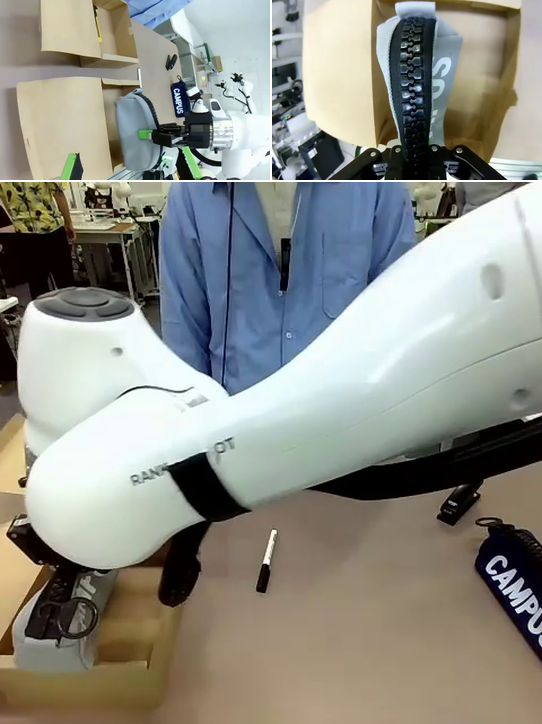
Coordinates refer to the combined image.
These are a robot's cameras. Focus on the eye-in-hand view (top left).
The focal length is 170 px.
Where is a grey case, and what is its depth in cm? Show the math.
Pixel: (132, 128)
Opposite edges: (132, 91), (147, 170)
Apparent size = sqrt((147 - 132)**2 + (170 - 91)**2) = 80 px
Real size ~ 21.2 cm
Depth = focal length * real size / apparent size = 170 * 21.2 / 80 = 45.0 cm
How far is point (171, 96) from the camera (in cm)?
95.7
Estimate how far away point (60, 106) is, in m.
0.329
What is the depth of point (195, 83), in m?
1.893
